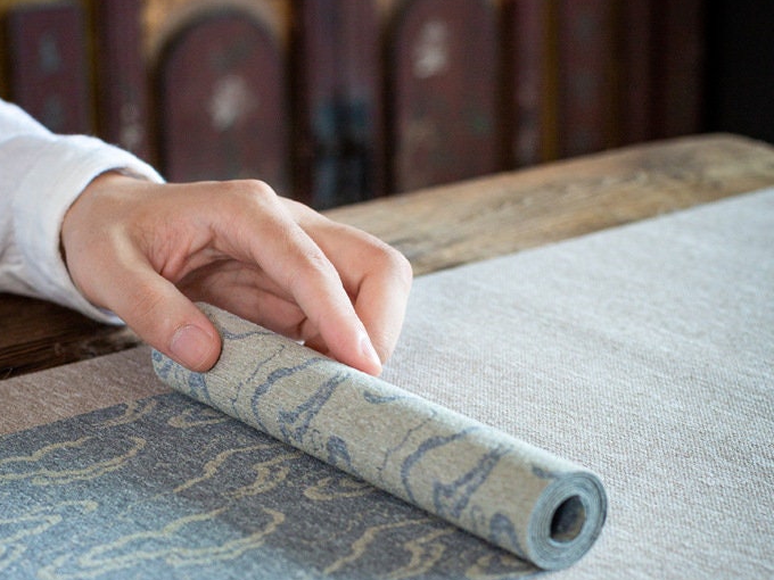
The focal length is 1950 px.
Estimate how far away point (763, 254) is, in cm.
117.5
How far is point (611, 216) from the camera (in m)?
1.255
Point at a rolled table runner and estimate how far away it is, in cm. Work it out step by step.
Position in the image: (398, 442)
Opposite edges: (156, 354), (597, 531)
Apparent size = √((597 - 156)² + (531 - 354)²) = 475 px
Physical size ≈ 21.0 cm
Distance = focal length × physical size / apparent size = 1950 × 21.0 / 475 = 86.2 cm
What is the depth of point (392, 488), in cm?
86.5
